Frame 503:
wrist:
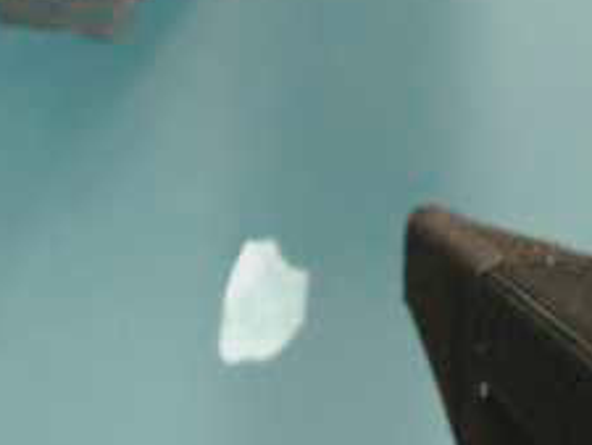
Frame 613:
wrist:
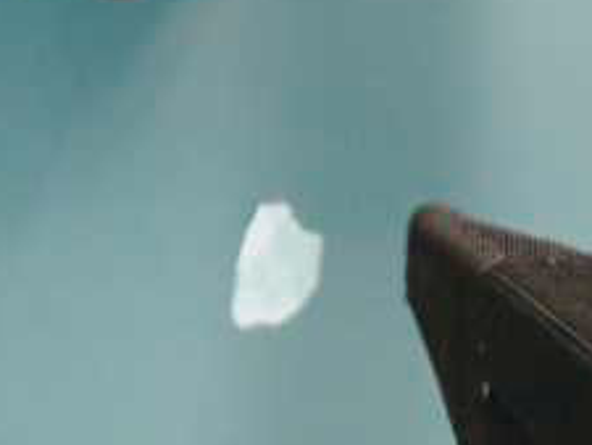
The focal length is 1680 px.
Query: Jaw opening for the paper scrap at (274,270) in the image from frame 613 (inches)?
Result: 0.5 inches
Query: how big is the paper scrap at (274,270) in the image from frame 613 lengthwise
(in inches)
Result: 0.7 inches
